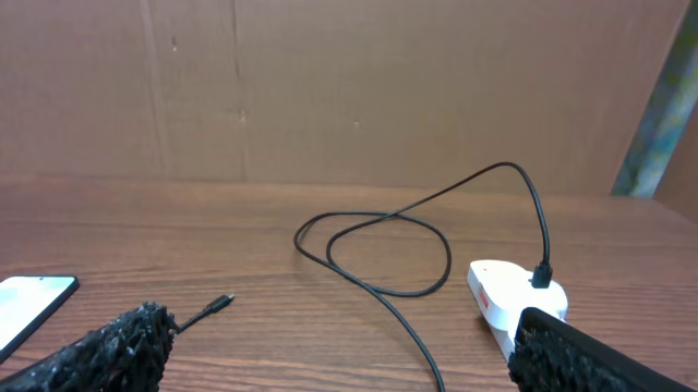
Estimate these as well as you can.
**How far should I advance the hand so its fingertips are level with the phone at column 33, row 294?**
201 mm.

**I need to line up with the phone at column 33, row 294. How far sideways?**
Left by 311 mm.

